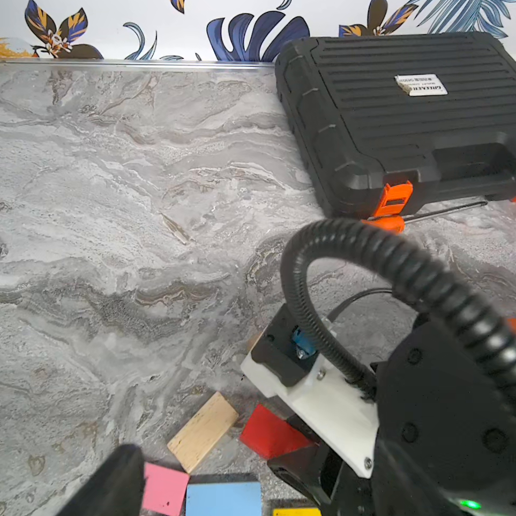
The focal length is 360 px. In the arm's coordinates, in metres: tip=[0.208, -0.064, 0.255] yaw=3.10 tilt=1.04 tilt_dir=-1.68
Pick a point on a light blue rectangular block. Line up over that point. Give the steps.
Light blue rectangular block: pixel (219, 505)
Spot straight below the gripper: (226, 493)
Offset right in the image ≈ -0.006 m
Offset up in the image ≈ -0.007 m
Image right, in the arm's axes = (cos(yaw), sin(yaw)) = (cos(3.10), sin(3.10)) = (-0.999, 0.042)
Image up, in the arm's axes = (-sin(yaw), cos(yaw)) = (-0.042, -0.999)
Move = offset right · image right + offset up · image up = -0.006 · (-0.999, 0.042) + (-0.007) · (-0.042, -0.999) = (0.006, 0.007) m
Goal = tip + move = (0.208, -0.064) + (0.006, 0.007) = (0.214, -0.057) m
Distance to move = √(0.006² + 0.007²) = 0.009 m
Lined up already (within 0.02 m)? 0.009 < 0.02, so yes
